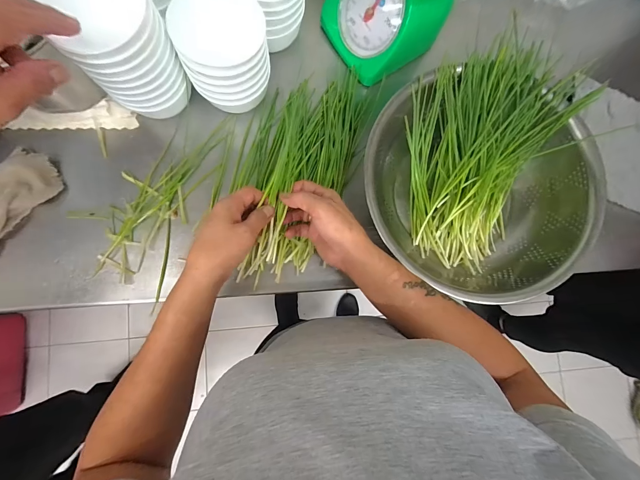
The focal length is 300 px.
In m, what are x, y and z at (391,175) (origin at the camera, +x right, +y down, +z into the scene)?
(0.107, -0.096, 0.446)

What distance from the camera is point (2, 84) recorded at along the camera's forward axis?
0.780 feet

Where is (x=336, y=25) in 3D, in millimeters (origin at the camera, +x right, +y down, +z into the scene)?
(25, -328, 456)

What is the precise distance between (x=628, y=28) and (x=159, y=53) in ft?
2.71

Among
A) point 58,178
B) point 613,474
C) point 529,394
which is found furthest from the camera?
point 58,178

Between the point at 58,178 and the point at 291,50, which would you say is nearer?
the point at 58,178

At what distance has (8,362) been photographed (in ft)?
3.59

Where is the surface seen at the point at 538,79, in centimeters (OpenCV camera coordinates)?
(27.8, -20.4, 37.9)

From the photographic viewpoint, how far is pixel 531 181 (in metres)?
0.44

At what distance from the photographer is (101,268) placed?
41.4cm

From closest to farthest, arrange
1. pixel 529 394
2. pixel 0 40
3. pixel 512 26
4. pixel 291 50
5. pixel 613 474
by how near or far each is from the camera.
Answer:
1. pixel 613 474
2. pixel 0 40
3. pixel 529 394
4. pixel 512 26
5. pixel 291 50

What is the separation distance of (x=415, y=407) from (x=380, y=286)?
138mm

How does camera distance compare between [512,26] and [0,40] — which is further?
[512,26]

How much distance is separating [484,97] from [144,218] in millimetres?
487

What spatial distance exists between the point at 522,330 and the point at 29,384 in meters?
1.91

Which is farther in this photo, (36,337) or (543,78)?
(36,337)

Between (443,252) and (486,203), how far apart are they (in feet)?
0.30

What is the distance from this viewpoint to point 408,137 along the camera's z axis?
0.42m

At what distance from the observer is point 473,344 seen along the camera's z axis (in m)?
0.31

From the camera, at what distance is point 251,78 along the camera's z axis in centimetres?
37.2

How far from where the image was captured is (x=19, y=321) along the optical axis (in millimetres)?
1109

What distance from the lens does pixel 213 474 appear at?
17.8 cm

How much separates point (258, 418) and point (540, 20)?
0.73 m
